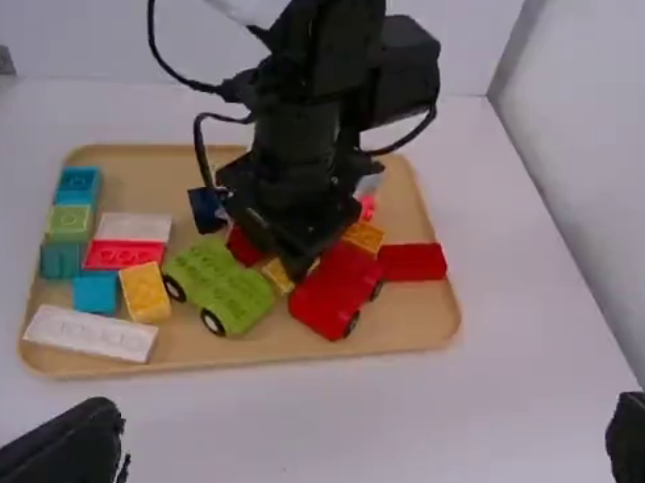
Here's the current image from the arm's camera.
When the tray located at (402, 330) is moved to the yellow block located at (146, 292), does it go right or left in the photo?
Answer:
left
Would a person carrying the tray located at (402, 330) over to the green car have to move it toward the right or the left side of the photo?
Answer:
left
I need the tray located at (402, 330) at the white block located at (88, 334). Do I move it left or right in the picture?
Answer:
left
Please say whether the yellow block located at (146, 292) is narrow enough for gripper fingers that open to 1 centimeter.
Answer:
no
